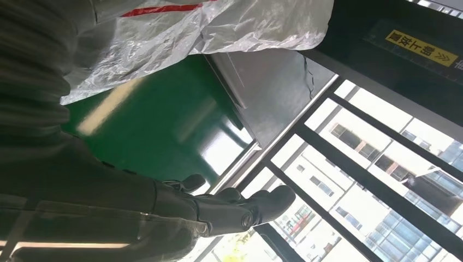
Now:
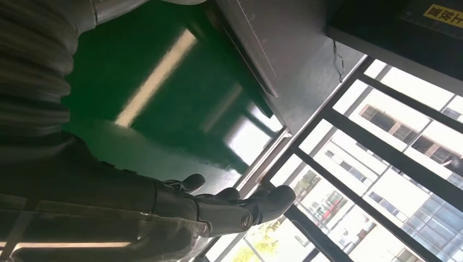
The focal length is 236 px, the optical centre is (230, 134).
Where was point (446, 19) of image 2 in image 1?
[405, 44]
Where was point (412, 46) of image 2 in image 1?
[375, 67]
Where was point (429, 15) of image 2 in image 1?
[391, 39]
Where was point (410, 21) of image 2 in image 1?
[374, 43]
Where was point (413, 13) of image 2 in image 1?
[377, 36]
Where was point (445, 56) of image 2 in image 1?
[404, 79]
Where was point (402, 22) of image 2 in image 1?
[366, 43]
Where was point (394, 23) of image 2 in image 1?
[360, 44]
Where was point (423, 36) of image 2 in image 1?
[385, 59]
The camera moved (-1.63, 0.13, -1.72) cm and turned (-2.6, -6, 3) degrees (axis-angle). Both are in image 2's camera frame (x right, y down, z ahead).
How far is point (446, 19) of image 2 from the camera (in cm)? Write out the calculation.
Same point in image 1: (405, 44)
Lens distortion: small
Without the rotation = (405, 44) rotated by (2.6, 6, -3) degrees = (445, 12)
Shift in y = 12 - 19 = -7 px, too small to triangulate
Depth by eye ≈ 28.2 cm
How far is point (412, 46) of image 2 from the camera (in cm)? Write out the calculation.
Same point in image 1: (375, 67)
Lens distortion: small
Without the rotation = (375, 67) rotated by (2.6, 6, -3) degrees = (410, 41)
Shift in y = 41 - 46 = -5 px, too small to triangulate
Depth by eye ≈ 29.3 cm
